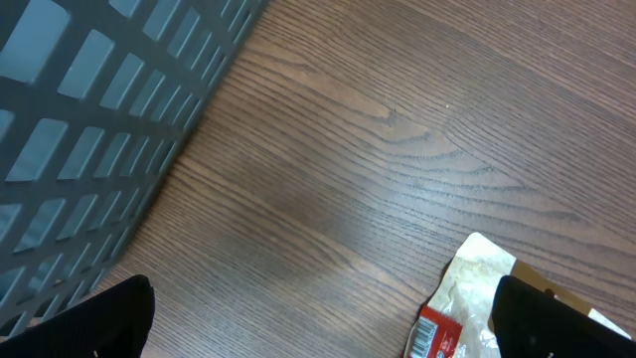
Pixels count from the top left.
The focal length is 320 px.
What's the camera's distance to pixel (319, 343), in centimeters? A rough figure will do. 28
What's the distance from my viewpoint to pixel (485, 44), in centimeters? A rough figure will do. 28
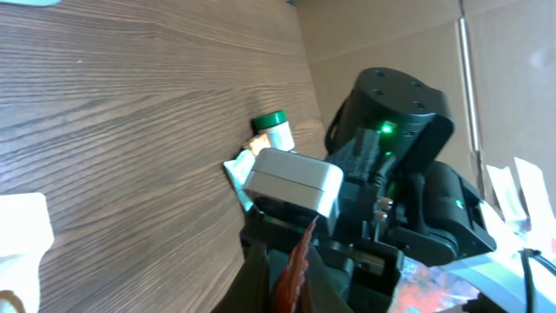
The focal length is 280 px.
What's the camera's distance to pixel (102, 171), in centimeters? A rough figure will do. 31
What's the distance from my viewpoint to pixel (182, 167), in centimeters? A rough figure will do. 41
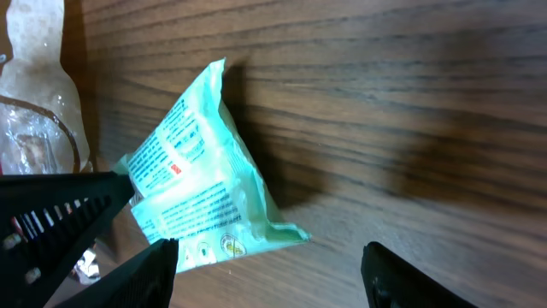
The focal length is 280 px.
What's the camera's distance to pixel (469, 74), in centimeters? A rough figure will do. 9
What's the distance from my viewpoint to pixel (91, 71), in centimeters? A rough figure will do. 17
